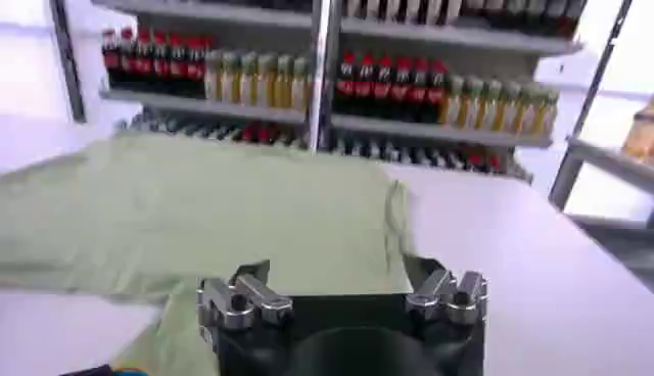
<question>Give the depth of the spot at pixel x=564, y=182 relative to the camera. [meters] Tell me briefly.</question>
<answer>I'd estimate 1.241 m.</answer>
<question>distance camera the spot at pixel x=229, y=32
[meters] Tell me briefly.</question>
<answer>The spot at pixel x=229, y=32 sits about 1.103 m away.</answer>
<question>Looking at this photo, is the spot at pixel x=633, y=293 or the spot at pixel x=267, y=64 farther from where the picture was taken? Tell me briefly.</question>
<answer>That's the spot at pixel x=267, y=64.</answer>
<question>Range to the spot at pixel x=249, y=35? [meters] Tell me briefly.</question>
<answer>Maybe 1.106 m.</answer>
